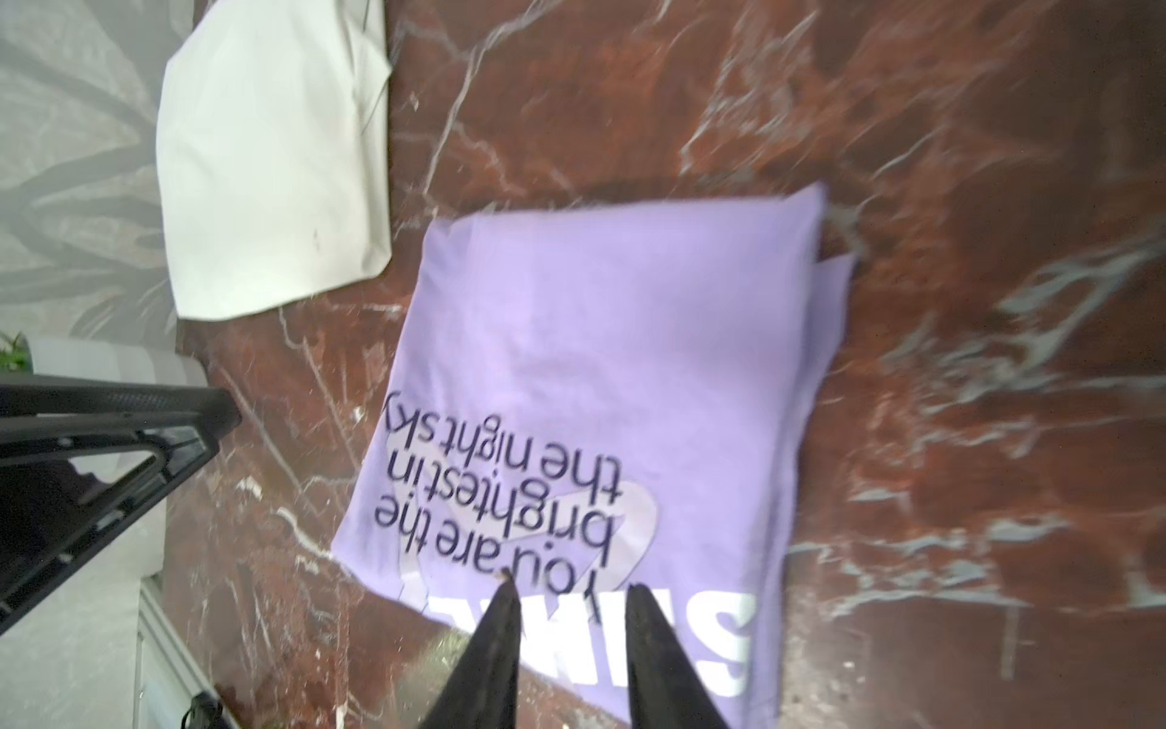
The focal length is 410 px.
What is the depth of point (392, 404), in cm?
21.5
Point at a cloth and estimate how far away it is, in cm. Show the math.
Location: (617, 347)
Opposite edges: (545, 675), (627, 205)
Size in the image = sqrt((627 - 545)**2 + (675 - 205)**2) = 477 px
Physical size ~ 18.9 cm
Depth = focal length * physical size / size in the image = 410 * 18.9 / 477 = 16.2 cm
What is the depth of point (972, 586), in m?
0.131
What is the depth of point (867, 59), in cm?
14.3
